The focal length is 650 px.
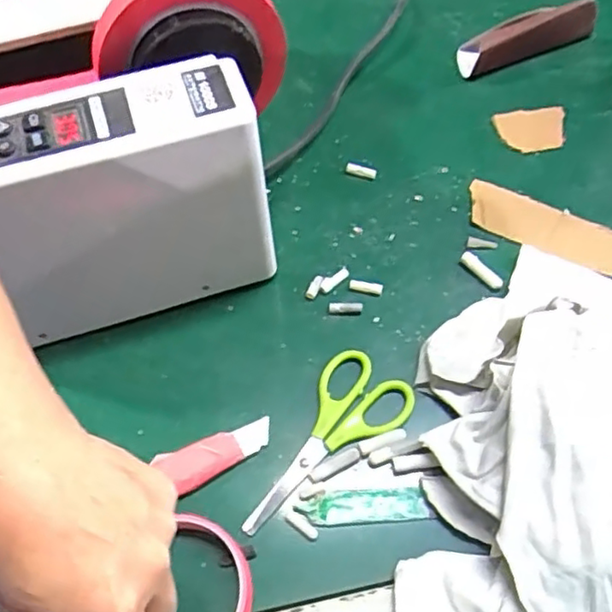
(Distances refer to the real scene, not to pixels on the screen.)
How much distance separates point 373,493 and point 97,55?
0.298 meters

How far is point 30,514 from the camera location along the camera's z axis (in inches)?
8.35

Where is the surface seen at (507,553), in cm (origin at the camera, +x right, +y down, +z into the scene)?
(10.3, 12.7, 32.4)

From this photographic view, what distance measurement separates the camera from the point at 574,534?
1.046 feet

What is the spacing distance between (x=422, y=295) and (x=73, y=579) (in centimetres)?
30.0

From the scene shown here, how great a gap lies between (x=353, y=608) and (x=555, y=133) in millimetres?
382

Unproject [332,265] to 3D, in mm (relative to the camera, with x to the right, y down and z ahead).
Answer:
(19, -28, 463)

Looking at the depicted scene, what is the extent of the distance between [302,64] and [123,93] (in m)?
0.256

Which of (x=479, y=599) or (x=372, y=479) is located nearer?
(x=479, y=599)

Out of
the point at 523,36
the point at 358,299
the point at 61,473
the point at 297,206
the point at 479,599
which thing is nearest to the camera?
the point at 61,473

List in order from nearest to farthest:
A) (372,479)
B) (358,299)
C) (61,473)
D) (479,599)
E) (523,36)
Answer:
(61,473) → (479,599) → (372,479) → (358,299) → (523,36)

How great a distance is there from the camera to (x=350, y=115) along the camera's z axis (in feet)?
1.726

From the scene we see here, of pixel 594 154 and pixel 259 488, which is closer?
pixel 259 488

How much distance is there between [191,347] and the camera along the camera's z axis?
0.429 metres

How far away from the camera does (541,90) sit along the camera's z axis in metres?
0.538

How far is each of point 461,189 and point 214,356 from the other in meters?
0.224

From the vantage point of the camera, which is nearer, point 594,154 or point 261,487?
point 261,487

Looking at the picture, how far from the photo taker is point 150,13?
363mm

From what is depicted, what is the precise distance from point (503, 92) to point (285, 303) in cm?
25.6

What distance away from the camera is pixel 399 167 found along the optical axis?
1.659 feet

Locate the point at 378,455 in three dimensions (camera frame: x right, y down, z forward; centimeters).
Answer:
(4.4, 9.0, 38.6)

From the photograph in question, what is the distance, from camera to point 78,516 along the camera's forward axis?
8.66 inches

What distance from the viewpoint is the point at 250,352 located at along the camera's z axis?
0.428 meters
